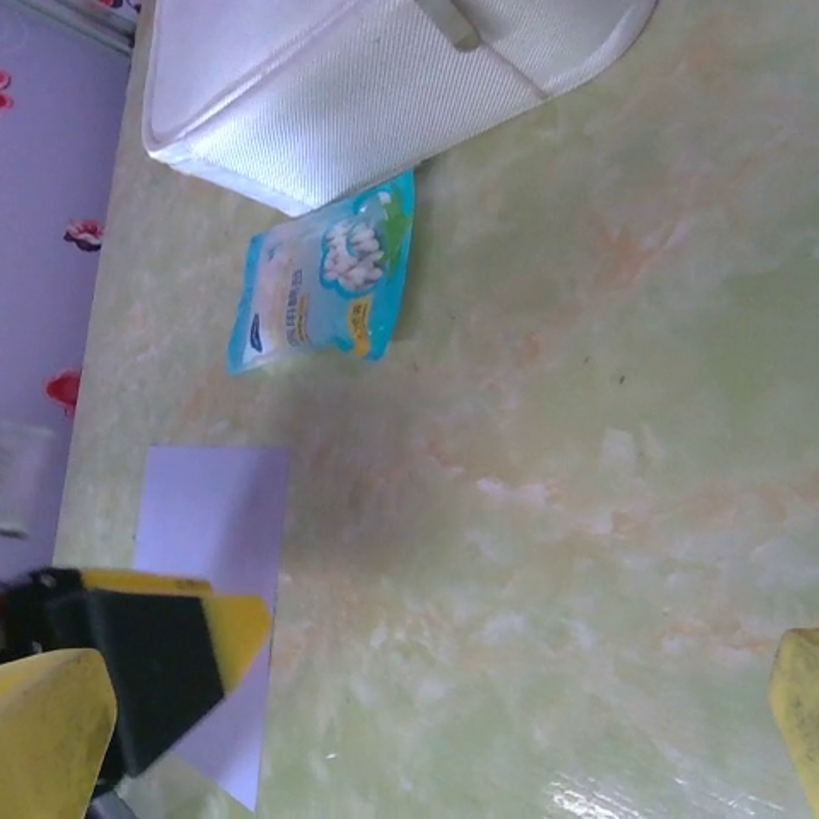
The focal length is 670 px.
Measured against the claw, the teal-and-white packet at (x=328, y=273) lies left.
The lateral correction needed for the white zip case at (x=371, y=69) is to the left.
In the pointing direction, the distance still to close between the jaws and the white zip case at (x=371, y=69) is 22 cm.
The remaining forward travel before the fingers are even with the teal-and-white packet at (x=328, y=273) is 27 cm.
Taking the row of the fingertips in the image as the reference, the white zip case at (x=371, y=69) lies above it.
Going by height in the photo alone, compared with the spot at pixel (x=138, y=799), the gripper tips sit higher.
